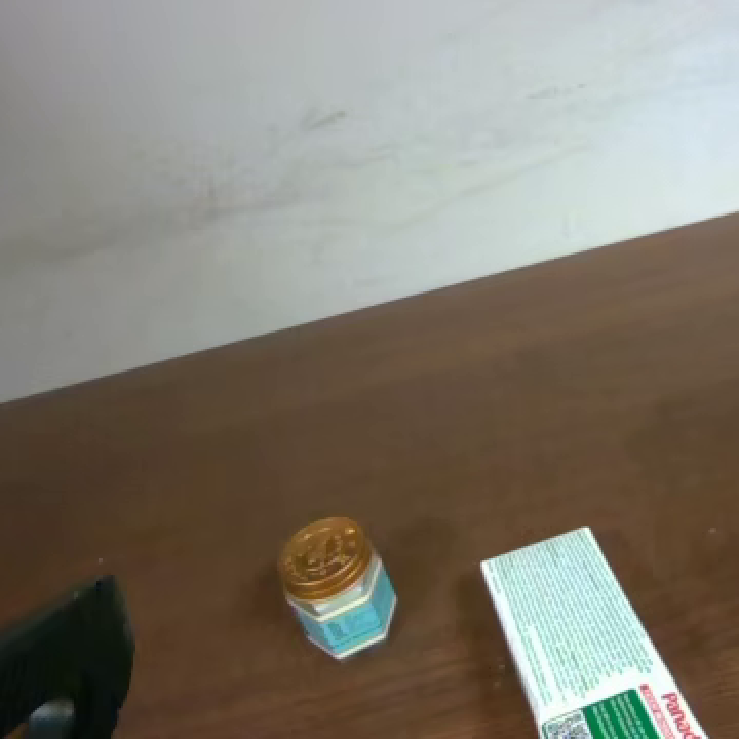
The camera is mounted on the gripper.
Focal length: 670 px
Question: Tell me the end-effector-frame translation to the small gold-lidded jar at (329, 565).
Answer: Shift 0.053 m to the left, 0.124 m down and 0.144 m forward.

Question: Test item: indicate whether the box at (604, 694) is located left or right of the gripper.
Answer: Easy: right.

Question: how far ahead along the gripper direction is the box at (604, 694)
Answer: Roughly 0.080 m.

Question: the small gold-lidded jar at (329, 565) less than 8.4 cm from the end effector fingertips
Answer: No

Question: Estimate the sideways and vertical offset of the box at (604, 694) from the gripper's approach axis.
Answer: To line the gripper up with the box at (604, 694) in its own frame, it should move 0.050 m to the right and 0.122 m down.

